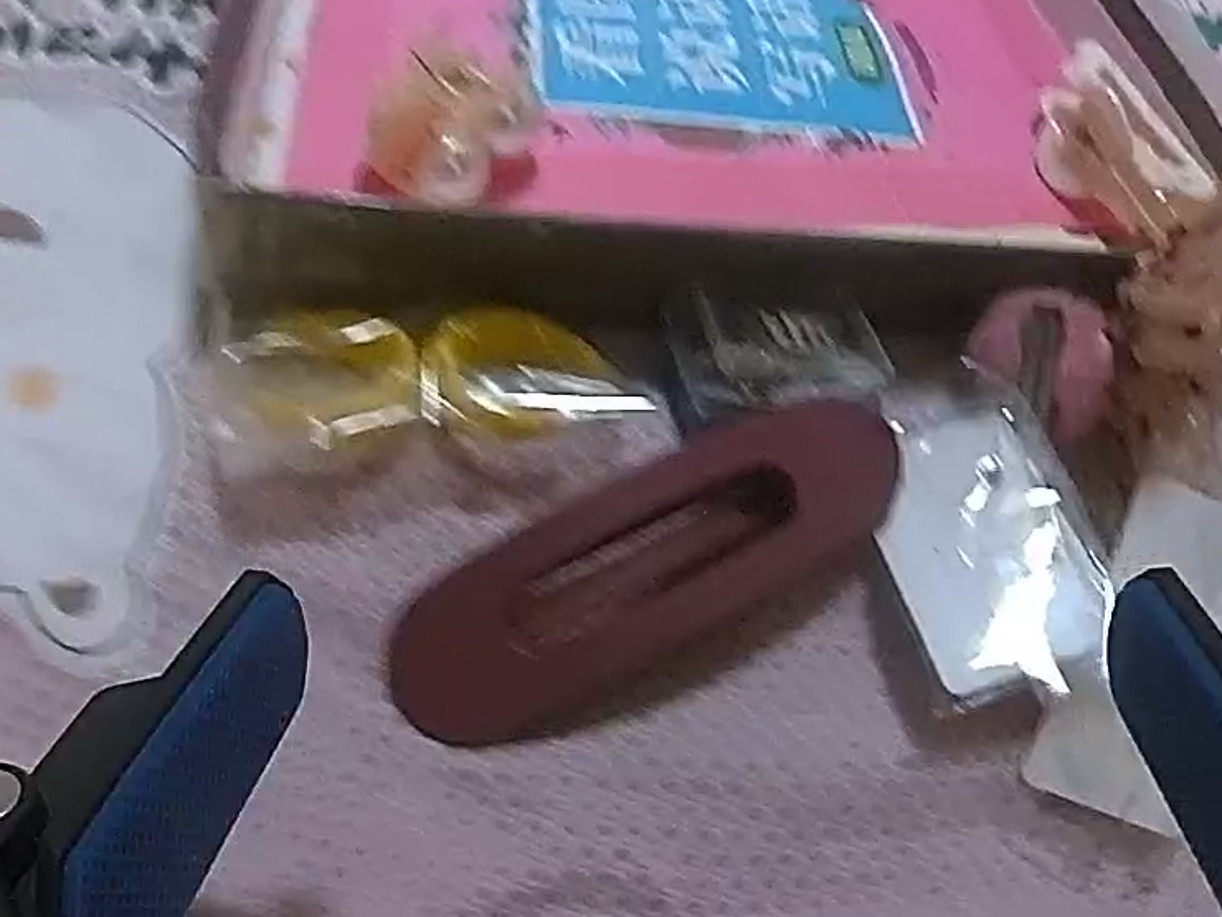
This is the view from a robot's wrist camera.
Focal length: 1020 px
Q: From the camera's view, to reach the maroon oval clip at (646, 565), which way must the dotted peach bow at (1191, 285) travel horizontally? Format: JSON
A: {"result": "left"}
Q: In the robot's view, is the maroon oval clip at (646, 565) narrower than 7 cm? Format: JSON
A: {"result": true}
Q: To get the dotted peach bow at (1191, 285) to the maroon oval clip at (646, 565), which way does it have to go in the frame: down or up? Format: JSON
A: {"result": "down"}
